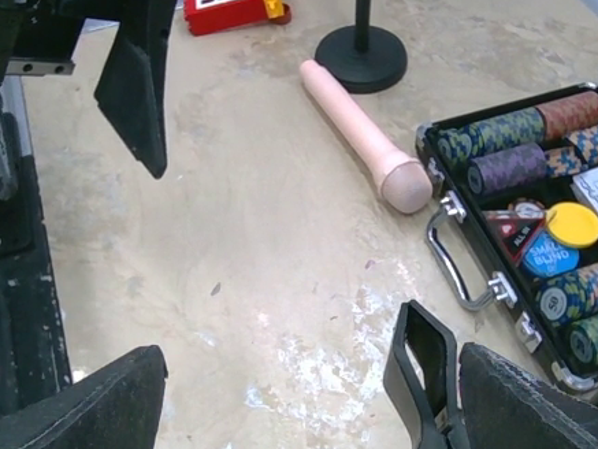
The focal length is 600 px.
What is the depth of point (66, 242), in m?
0.583
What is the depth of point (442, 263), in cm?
55.1
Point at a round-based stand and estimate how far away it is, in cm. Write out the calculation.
Position in the image: (366, 71)
Opposite edges: (315, 60), (405, 60)
Size in pixels = 405 - 315 = 90 px
Real size ≈ 10.5 cm
Distance from the camera = focal length · real size / size in pixels = 600 · 10.5 / 90 = 70.0 cm
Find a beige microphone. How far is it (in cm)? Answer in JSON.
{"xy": [398, 171], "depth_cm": 55.7}
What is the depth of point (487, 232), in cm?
52.7
